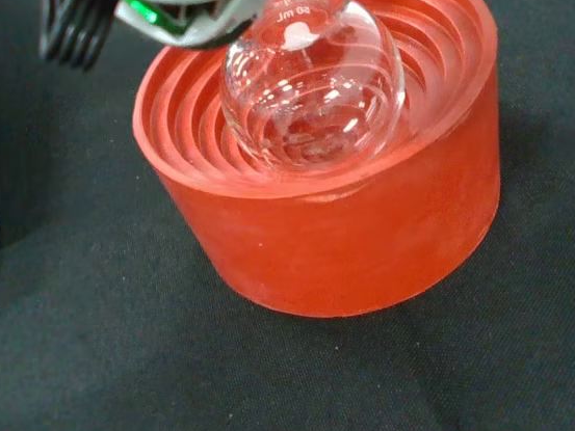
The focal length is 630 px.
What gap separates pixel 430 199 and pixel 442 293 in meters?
0.032

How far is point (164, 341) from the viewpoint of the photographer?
17.9 centimetres

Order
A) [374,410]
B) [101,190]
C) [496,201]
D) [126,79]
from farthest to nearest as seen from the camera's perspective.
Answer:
[126,79], [101,190], [496,201], [374,410]

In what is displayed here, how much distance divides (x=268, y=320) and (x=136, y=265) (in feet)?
0.171

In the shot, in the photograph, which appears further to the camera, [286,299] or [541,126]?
[541,126]

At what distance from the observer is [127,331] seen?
0.185 m

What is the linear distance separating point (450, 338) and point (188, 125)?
89 millimetres

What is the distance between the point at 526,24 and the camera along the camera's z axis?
0.745 ft

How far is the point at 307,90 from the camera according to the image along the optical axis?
0.154 m

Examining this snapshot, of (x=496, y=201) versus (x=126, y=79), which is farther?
(x=126, y=79)

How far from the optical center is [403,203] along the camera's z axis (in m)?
0.140

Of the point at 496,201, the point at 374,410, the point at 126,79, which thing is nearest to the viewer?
the point at 374,410

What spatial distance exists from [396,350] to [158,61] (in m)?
0.102

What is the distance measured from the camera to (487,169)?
159 millimetres

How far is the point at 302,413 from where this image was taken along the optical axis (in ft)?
0.505

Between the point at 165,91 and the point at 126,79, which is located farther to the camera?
the point at 126,79

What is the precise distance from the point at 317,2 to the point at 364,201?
50mm

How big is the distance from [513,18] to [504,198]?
0.087m

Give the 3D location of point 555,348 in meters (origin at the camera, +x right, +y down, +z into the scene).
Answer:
(0.062, 0.031, 0.147)

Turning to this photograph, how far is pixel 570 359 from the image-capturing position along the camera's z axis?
0.145 m

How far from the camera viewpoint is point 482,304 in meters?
0.160

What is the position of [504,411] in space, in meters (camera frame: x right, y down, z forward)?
(0.048, 0.043, 0.141)

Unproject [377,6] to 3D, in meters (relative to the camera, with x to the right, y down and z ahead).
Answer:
(0.026, -0.061, 0.185)
